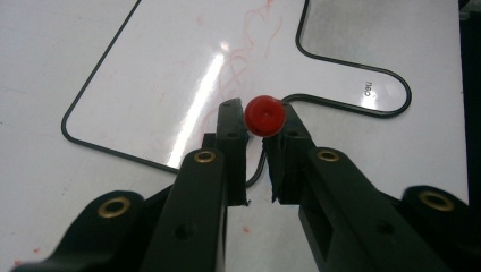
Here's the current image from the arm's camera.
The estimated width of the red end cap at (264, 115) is 1.4 centimeters.
